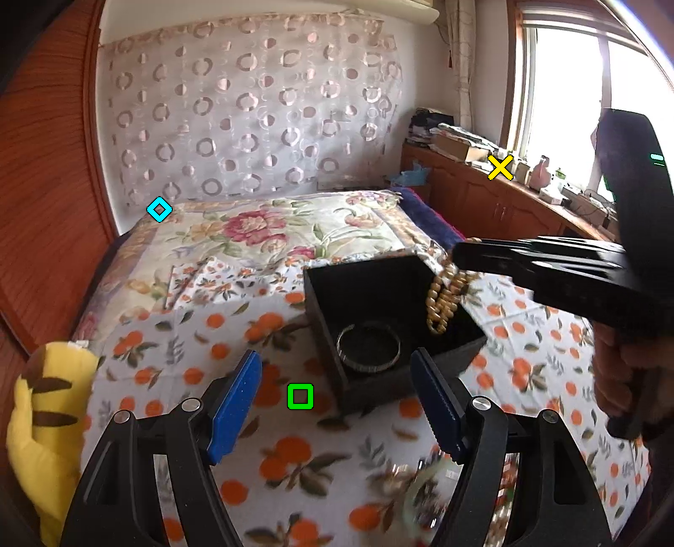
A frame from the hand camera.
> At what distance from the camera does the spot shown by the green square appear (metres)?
I'd say 0.202m.
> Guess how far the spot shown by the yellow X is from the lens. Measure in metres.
Around 1.407m.
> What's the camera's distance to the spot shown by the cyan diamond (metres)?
I'd say 1.052m.
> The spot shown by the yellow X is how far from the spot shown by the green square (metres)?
~1.920m
